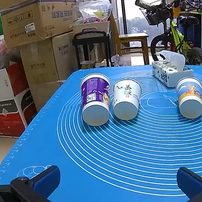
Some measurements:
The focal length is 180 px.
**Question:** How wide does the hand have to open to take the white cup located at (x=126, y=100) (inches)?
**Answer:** 2.2 inches

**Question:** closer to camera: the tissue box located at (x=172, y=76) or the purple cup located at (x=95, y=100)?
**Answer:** the purple cup

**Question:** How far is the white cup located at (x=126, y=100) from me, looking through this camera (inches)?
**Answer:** 14.1 inches

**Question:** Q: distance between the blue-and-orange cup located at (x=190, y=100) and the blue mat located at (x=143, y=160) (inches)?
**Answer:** 6.4 inches

